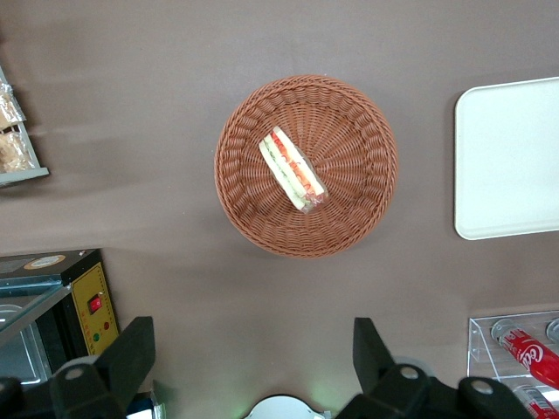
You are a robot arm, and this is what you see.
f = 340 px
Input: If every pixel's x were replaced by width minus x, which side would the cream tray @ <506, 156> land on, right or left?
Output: left
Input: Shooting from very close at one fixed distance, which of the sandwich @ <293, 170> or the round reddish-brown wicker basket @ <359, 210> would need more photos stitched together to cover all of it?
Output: the round reddish-brown wicker basket
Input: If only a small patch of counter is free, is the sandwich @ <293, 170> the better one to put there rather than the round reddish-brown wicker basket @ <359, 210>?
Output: yes
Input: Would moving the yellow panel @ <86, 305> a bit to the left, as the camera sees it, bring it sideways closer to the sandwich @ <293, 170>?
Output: no
